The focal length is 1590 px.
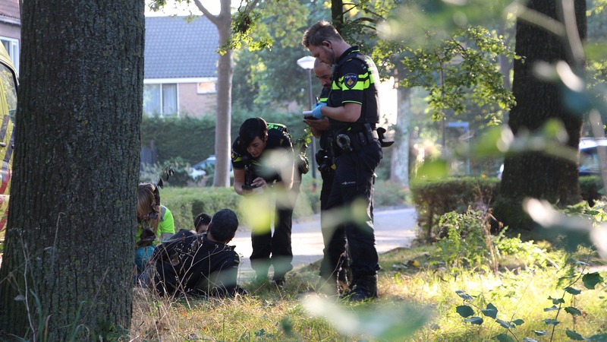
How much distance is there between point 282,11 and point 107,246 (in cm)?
4029

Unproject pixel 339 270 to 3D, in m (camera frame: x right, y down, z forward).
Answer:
(0.28, 0.79, 12.52)

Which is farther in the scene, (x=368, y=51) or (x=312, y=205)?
(x=312, y=205)

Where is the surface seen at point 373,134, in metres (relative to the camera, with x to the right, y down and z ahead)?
(0.51, -0.27, 11.53)

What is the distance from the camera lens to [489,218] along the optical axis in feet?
64.6

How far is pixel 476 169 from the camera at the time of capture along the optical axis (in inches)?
114

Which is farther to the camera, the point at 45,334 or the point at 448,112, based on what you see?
the point at 448,112

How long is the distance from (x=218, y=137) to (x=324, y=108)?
32.5m

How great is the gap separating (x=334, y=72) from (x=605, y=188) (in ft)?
28.8

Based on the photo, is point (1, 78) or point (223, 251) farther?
point (1, 78)

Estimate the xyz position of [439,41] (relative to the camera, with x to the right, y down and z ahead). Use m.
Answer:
(0.23, -0.22, 2.66)

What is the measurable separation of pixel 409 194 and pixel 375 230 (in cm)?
1034

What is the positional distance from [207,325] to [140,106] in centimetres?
172

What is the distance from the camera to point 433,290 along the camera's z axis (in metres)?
12.1

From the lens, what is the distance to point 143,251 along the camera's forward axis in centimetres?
1230

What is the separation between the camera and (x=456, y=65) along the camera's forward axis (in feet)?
51.4

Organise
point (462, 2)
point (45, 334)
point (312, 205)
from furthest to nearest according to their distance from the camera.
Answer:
point (312, 205) → point (45, 334) → point (462, 2)

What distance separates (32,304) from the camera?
7.14 meters

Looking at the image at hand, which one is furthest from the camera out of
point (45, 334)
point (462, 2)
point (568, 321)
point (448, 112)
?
point (448, 112)

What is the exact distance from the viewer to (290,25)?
161 ft

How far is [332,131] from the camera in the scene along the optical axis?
11.9 metres

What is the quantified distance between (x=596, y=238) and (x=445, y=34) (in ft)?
1.32

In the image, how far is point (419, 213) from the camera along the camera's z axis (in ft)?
82.6
